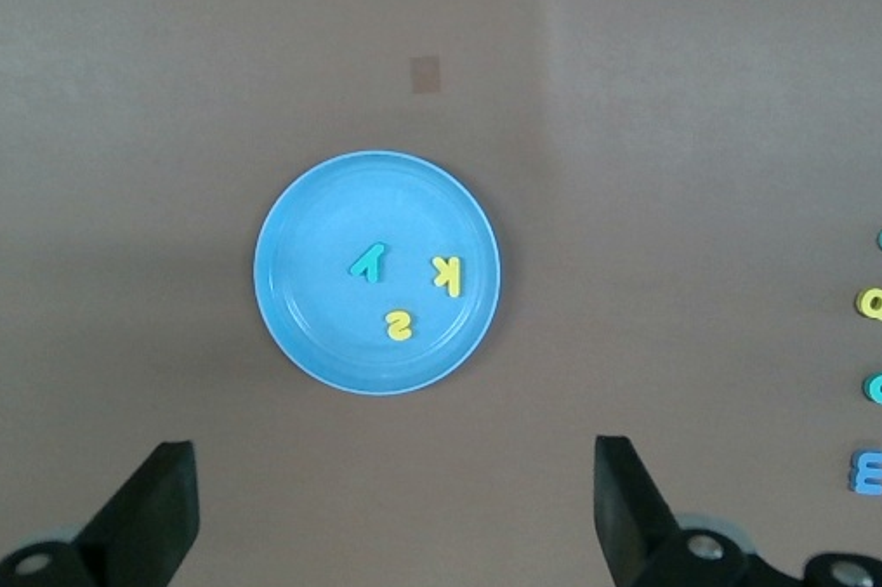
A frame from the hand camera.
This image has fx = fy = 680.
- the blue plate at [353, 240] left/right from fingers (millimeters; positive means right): -63
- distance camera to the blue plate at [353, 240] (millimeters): 560
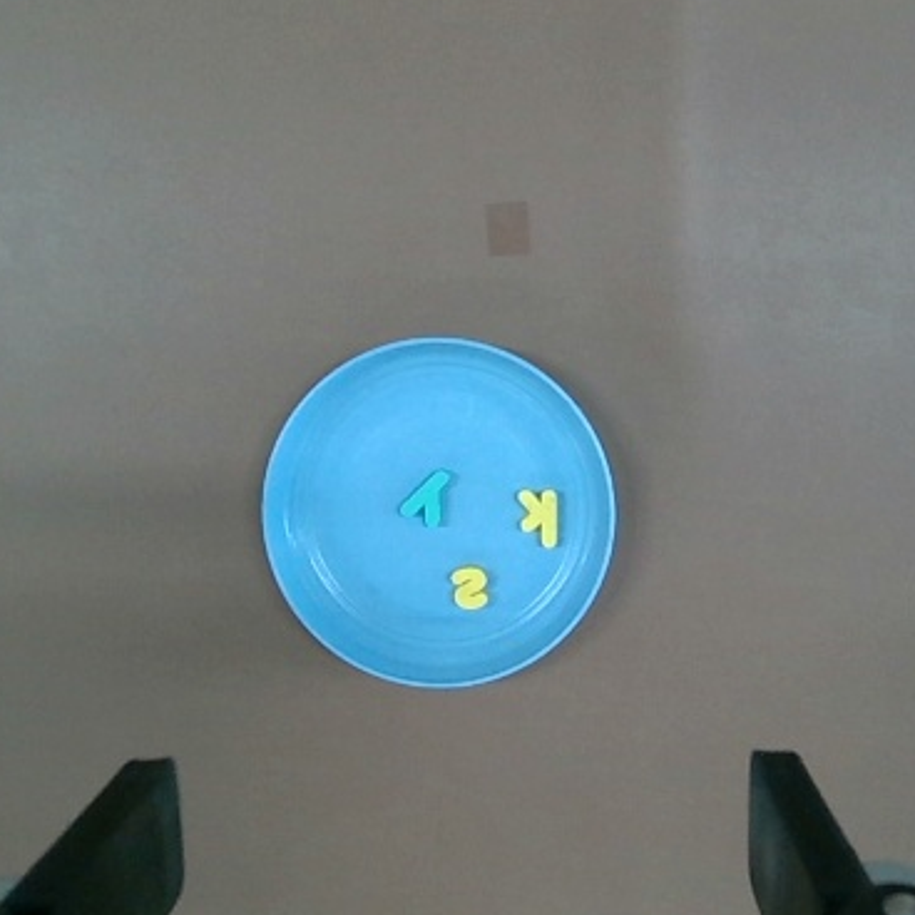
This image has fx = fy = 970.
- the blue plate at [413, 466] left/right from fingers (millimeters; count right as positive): -58
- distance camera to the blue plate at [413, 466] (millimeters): 559
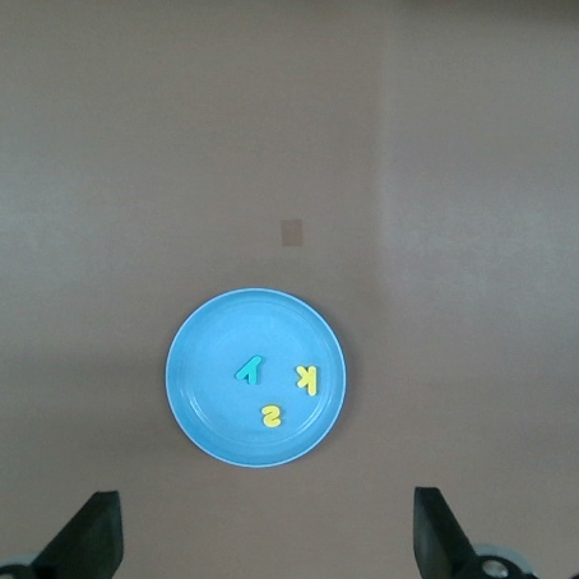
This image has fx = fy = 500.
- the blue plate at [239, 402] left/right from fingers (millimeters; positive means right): -61
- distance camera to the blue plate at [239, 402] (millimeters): 564
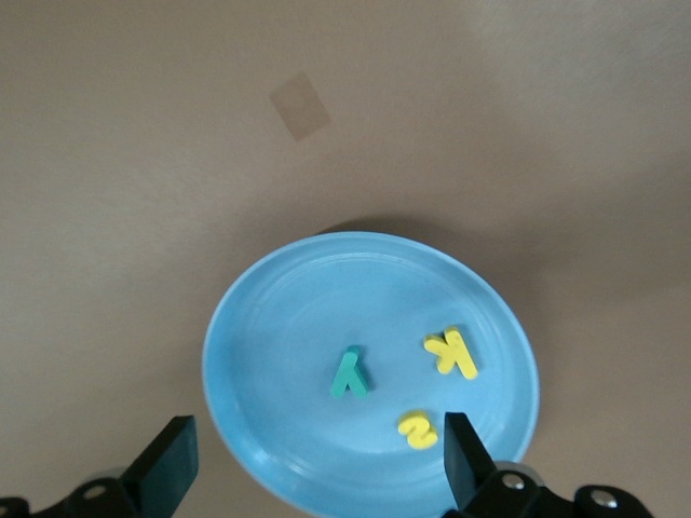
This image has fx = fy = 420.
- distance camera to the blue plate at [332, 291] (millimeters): 252
